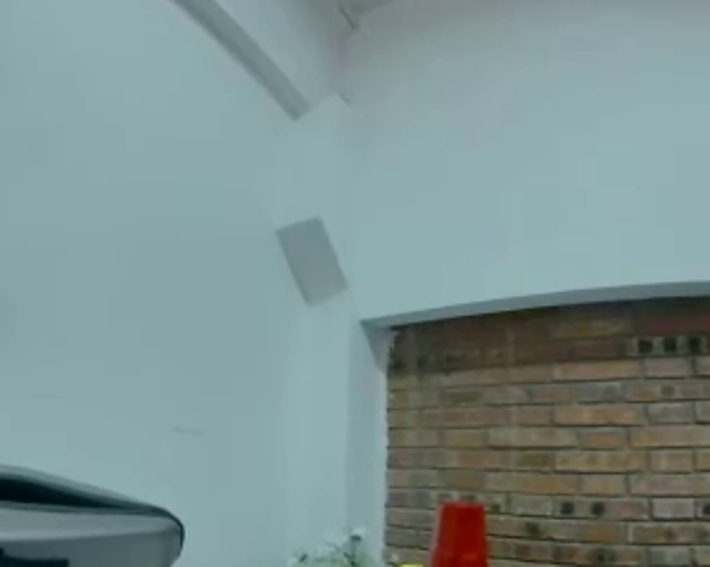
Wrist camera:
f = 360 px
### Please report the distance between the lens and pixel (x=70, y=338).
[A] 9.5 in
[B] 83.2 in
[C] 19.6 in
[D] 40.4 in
[C] 19.6 in

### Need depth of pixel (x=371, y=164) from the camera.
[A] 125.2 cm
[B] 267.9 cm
[A] 125.2 cm

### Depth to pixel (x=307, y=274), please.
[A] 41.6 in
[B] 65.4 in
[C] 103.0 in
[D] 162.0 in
[A] 41.6 in

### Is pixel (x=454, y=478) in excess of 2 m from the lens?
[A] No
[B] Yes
[A] No

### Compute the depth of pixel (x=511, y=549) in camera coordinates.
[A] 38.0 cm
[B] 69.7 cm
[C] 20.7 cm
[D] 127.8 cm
[B] 69.7 cm

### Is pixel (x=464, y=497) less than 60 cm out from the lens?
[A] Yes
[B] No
[B] No

